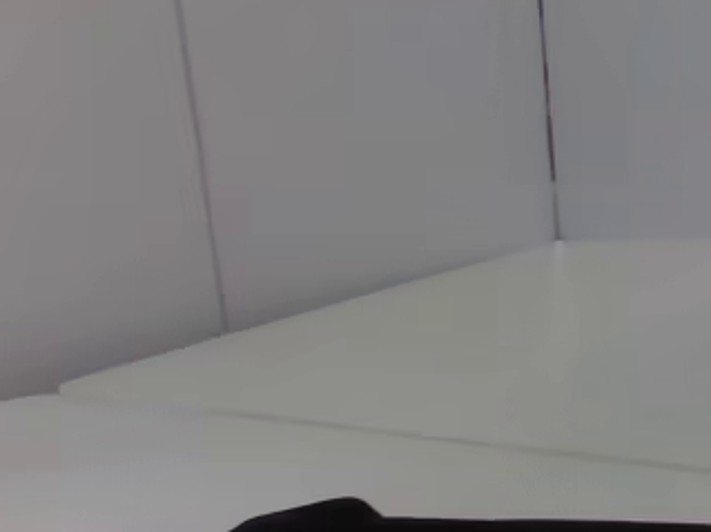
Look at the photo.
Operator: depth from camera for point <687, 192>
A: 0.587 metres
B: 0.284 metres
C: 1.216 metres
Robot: C
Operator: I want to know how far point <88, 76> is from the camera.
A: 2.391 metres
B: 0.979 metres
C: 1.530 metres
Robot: B
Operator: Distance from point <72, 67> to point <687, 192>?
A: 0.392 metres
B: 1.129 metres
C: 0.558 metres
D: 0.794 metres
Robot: C
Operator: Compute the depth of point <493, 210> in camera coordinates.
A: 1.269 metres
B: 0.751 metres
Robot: A
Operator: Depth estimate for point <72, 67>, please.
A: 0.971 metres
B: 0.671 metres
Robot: A
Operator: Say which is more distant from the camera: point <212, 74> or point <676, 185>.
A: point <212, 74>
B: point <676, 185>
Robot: B
